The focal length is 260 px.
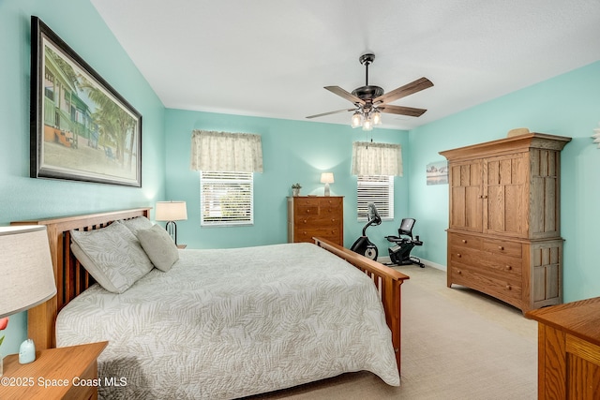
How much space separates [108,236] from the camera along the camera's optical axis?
5.84ft

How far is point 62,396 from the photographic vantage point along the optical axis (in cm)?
87

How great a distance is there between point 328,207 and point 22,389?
3852 mm

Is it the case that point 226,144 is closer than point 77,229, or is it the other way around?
point 77,229

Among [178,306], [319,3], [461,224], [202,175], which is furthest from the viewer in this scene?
[202,175]

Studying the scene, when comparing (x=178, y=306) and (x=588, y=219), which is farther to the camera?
(x=588, y=219)

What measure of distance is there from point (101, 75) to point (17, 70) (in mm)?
968

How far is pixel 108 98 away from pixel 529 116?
479cm

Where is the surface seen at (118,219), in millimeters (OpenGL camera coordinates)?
(-1600, -174, -2268)

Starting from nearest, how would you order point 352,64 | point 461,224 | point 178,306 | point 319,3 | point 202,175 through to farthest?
point 178,306, point 319,3, point 352,64, point 461,224, point 202,175

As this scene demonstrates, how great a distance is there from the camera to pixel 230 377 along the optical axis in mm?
1563

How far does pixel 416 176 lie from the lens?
534 cm

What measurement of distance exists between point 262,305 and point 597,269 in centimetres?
364

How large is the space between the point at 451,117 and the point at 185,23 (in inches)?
171

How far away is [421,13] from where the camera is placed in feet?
6.62

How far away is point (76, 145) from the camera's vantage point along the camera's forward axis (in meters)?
1.70

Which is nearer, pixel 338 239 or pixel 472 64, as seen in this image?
pixel 472 64

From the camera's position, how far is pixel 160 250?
2105 mm

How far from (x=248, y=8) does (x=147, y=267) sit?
2.14 metres

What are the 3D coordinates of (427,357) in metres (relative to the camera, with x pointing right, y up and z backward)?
(1.06, -1.32, -2.15)

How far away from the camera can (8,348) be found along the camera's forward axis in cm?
121

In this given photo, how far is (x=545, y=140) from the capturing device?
2.90m

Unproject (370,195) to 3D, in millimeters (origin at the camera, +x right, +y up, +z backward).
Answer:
(1482, 98, -5383)
